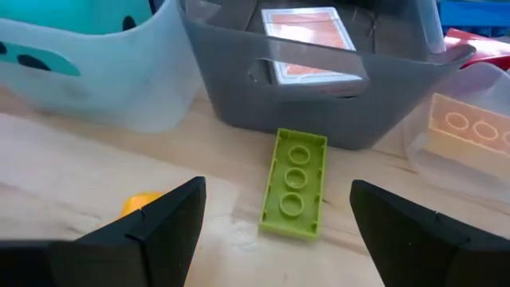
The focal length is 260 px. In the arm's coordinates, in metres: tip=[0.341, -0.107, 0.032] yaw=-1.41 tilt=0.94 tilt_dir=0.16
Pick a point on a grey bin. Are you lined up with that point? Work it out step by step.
Grey bin: at (319, 88)
Spot straight below the gripper: (275, 218)
Error right in the picture ≈ 0.023 m
Error up in the picture ≈ 0.054 m
Picture right, in the arm's axes = (cos(yaw), sin(yaw)) = (cos(-1.41), sin(-1.41)) = (0.160, -0.987)
Picture up, in the arm's axes = (-sin(yaw), cos(yaw)) = (0.987, 0.160)
Move = error right * picture right + error up * picture up = 0.023 * (0.160, -0.987) + 0.054 * (0.987, 0.160) = (0.057, -0.014) m
Target = tip + move = (0.341, -0.107) + (0.057, -0.014) = (0.398, -0.121) m
Distance to move = sqrt(0.057^2 + (-0.014)^2) = 0.059 m
Lined up (within 0.02 m)? 0.059 >= 0.02, so no
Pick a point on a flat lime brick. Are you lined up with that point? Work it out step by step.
Flat lime brick: at (295, 182)
Spot straight below the gripper: (275, 218)
Error right in the picture ≈ 0.013 m
Error up in the picture ≈ 0.021 m
Picture right, in the arm's axes = (cos(yaw), sin(yaw)) = (cos(-1.41), sin(-1.41)) = (0.160, -0.987)
Picture up, in the arm's axes = (-sin(yaw), cos(yaw)) = (0.987, 0.160)
Move = error right * picture right + error up * picture up = 0.013 * (0.160, -0.987) + 0.021 * (0.987, 0.160) = (0.023, -0.009) m
Target = tip + move = (0.341, -0.107) + (0.023, -0.009) = (0.364, -0.116) m
Distance to move = sqrt(0.023^2 + (-0.009)^2) = 0.025 m
Lined up (within 0.02 m)? 0.025 >= 0.02, so no
